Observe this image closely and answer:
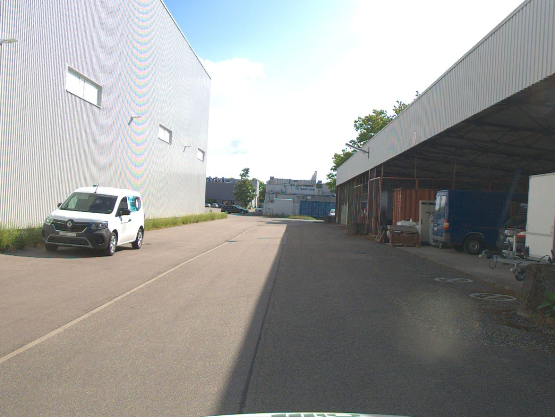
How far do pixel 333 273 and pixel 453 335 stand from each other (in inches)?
250

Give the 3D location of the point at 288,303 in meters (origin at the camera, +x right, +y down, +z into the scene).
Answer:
(0.18, 1.46, 9.08)

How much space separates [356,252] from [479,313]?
11374 millimetres

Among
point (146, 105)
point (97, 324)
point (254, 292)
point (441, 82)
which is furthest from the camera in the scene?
point (146, 105)

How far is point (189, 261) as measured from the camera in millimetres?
15706

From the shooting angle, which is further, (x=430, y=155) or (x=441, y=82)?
(x=430, y=155)

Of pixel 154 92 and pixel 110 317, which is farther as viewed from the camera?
pixel 154 92

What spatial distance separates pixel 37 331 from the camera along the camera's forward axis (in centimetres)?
693

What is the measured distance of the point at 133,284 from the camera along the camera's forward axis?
36.0 ft

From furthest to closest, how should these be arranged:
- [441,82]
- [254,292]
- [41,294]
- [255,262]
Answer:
[441,82] > [255,262] > [254,292] > [41,294]

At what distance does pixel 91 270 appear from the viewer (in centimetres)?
1232

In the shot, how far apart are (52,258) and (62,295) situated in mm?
5121

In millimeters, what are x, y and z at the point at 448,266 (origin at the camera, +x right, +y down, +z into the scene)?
(4785, 1528, 15595)

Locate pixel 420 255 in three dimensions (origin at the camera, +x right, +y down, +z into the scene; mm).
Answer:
(4871, 1531, 19046)

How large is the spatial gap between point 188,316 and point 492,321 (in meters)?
4.25

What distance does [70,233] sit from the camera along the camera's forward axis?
1456 centimetres

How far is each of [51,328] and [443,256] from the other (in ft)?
46.9

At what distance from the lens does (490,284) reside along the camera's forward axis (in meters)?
11.9

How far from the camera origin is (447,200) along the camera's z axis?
67.9 feet

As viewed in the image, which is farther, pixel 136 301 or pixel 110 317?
pixel 136 301

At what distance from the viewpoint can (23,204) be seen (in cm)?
2027

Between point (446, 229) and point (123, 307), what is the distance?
14799mm

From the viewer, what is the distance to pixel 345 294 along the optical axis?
33.4 feet
